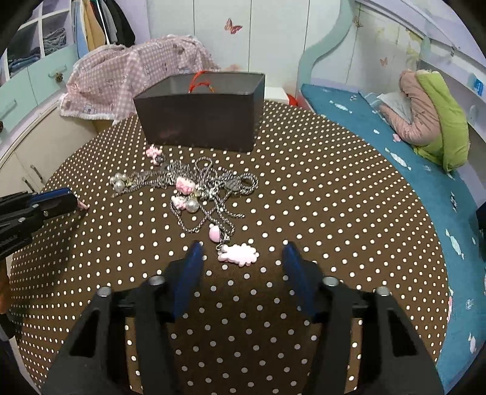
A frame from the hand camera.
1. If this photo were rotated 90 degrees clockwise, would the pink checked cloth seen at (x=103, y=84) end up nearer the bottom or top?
top
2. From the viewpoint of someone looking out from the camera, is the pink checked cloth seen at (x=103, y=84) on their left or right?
left
